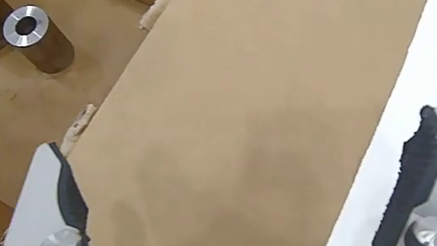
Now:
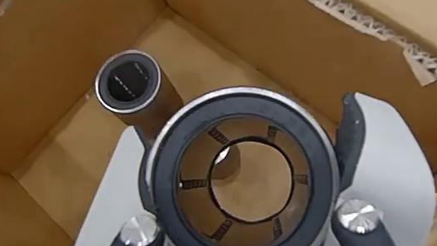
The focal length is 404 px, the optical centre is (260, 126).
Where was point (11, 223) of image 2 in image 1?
out of view
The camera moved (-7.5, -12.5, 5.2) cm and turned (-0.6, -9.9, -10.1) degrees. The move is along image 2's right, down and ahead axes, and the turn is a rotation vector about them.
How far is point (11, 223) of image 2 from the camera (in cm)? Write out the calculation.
Same point in image 1: out of view, so can't triangulate
Depth ≈ 27.8 cm
